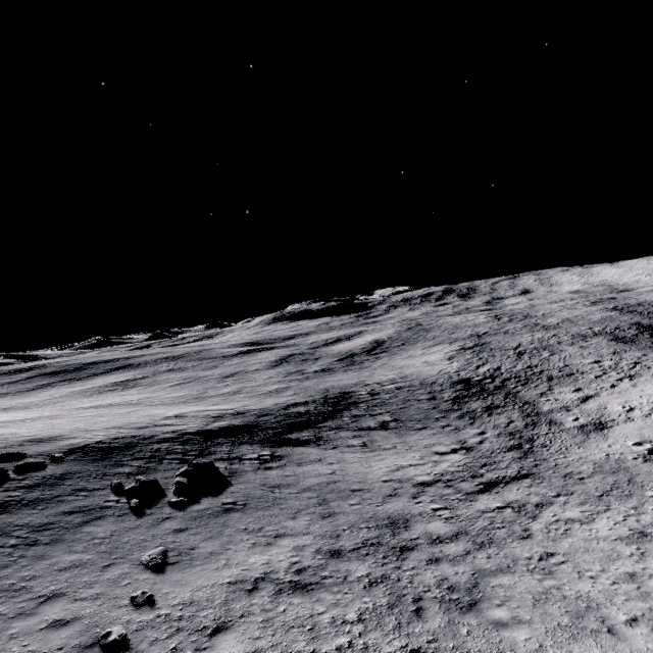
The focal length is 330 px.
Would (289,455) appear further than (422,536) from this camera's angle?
Yes

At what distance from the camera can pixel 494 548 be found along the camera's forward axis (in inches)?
418

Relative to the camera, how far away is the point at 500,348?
48406mm

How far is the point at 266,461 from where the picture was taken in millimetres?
18234

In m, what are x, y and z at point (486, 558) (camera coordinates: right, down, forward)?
(4.93, 7.17, 10.09)

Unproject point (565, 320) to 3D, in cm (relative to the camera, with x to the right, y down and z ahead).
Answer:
(4200, -99, 5731)

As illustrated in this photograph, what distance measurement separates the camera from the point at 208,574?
897 centimetres

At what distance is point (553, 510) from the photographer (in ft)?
42.5

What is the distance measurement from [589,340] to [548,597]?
46.9 m

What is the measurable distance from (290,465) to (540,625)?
12543 mm

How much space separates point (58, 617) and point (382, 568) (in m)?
7.89

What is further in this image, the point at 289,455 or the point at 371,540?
the point at 289,455

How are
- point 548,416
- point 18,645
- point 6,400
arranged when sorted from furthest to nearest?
point 6,400, point 548,416, point 18,645

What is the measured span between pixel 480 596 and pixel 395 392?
1014 inches

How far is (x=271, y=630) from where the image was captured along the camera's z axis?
7.16 m

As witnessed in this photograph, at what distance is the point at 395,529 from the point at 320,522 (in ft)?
8.94

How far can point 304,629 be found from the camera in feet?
23.7

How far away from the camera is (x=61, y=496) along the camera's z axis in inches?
507

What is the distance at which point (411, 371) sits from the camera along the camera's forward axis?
4238 cm

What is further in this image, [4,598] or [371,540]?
[371,540]

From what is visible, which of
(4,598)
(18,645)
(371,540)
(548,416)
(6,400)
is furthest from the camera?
(6,400)

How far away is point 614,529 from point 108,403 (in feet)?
149

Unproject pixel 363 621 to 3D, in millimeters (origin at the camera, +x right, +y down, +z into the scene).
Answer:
(851, 6753, 7465)
